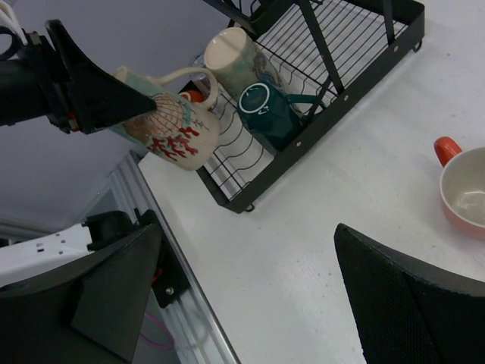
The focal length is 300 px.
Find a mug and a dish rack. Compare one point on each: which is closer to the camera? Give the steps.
Mug: at (462, 181), depth ≈ 32.6 cm
Dish rack: at (336, 48), depth ≈ 52.7 cm
Comparison: 32.6 < 52.7
Closer: mug
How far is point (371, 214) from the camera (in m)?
0.411
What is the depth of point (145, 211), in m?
0.632
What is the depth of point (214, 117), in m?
0.407
